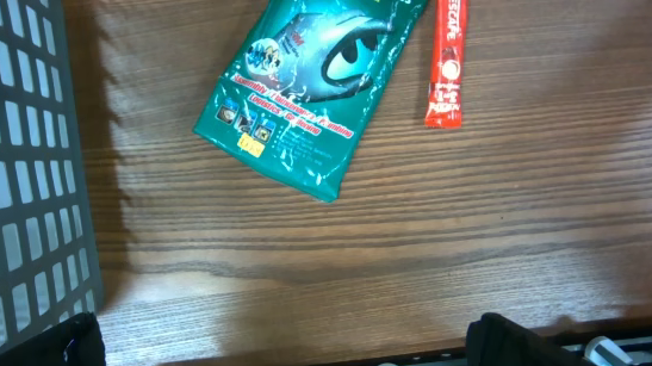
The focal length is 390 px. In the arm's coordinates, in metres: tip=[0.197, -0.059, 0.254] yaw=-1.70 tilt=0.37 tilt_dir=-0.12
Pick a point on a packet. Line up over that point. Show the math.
Packet: pixel (291, 106)
Spot straight below the gripper: (289, 208)
Offset right in the picture ≈ 0.000 m
Offset up in the picture ≈ 0.090 m
Picture right, in the arm's axes = (cos(yaw), sin(yaw)) = (cos(-1.70), sin(-1.70)) = (-0.129, -0.992)
Picture up, in the arm's axes = (-sin(yaw), cos(yaw)) = (0.992, -0.129)
Move = offset right × picture right + offset up × picture up = 0.000 × (-0.129, -0.992) + 0.090 × (0.992, -0.129) = (0.089, -0.012) m
Goal = tip + move = (0.197, -0.059) + (0.089, -0.012) = (0.286, -0.071) m
Length of the move = √(0.089² + (-0.012)²) = 0.090 m
Lined up before moving (within 0.02 m)? 0.090 ≥ 0.02, so no
